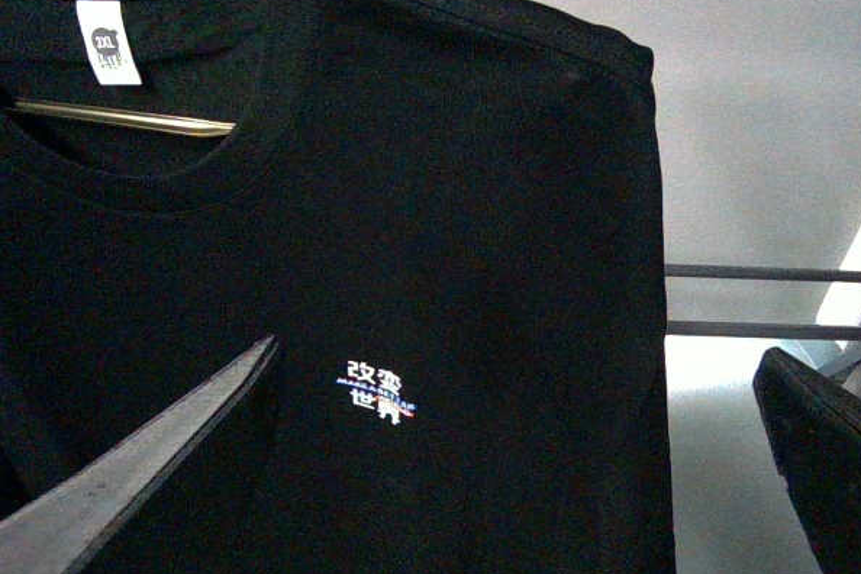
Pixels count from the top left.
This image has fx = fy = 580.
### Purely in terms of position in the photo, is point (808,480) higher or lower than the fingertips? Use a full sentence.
Point (808,480) is lower in the photo.

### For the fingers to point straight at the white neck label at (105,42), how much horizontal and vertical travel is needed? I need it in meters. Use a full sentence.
The end effector points straight at the white neck label at (105,42) after shifting 0.152m left and 0.026m up.

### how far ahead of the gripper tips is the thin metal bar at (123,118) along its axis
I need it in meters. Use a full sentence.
Along the tool axis, the thin metal bar at (123,118) sits beyond the tool tip by 0.157m.

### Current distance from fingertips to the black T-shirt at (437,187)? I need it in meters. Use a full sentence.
Distance from the claw tips to the black T-shirt at (437,187) is estimated at 0.142m.

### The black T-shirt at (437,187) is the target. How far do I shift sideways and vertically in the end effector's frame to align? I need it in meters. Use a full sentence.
Aligning the claw with the black T-shirt at (437,187) in the gripper frame takes 0.021m left and 0.028m down.

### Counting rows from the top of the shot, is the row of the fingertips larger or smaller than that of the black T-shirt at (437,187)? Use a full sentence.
The row number is larger for the fingertips.

